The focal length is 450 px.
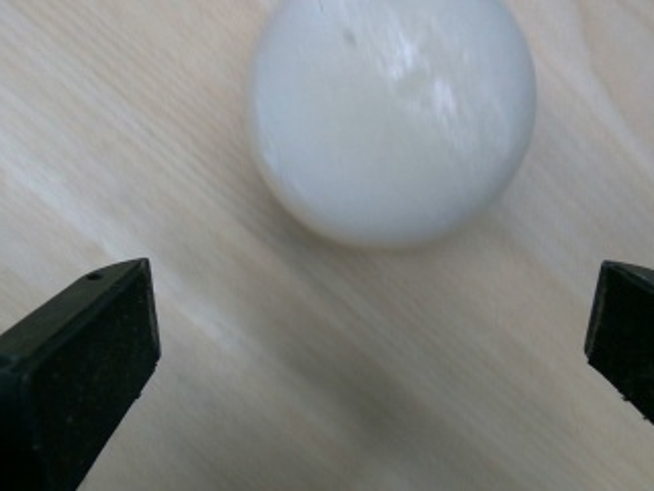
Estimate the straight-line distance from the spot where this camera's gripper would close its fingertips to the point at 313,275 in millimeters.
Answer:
22

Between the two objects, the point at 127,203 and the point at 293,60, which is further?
the point at 127,203

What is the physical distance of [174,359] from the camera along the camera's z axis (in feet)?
0.422

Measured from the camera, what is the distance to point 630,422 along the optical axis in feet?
0.451

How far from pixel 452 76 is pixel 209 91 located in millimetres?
68

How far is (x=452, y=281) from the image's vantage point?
0.430 feet

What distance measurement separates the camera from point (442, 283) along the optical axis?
131mm

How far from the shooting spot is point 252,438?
131 millimetres

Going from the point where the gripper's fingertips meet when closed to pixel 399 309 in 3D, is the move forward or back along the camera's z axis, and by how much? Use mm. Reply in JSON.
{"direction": "forward", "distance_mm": 19}

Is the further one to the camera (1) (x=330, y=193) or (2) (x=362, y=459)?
(2) (x=362, y=459)

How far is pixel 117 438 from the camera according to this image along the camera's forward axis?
0.129 m

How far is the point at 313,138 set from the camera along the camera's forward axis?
0.091 m

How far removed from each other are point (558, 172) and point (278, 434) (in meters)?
0.114

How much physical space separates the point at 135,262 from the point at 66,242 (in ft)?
0.180

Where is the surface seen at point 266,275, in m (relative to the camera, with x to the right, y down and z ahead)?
(-0.017, 0.009, 0.128)

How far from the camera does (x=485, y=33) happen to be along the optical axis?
9.3 centimetres

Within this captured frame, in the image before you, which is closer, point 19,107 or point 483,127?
point 483,127

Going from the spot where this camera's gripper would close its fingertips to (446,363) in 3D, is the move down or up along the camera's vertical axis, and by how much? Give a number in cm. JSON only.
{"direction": "down", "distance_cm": 2.9}

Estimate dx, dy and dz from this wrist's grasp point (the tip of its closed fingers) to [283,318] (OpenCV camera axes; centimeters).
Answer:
(-2.3, 1.5, 1.7)

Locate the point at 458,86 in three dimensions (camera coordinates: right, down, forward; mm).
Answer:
(27, -33, 91)

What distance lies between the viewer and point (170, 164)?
0.410ft

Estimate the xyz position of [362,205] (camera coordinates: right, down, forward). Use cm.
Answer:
(0.7, -0.8, 9.3)

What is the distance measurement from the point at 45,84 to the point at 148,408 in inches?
3.74

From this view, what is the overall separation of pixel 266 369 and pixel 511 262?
0.259ft

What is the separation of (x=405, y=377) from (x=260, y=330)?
0.045m
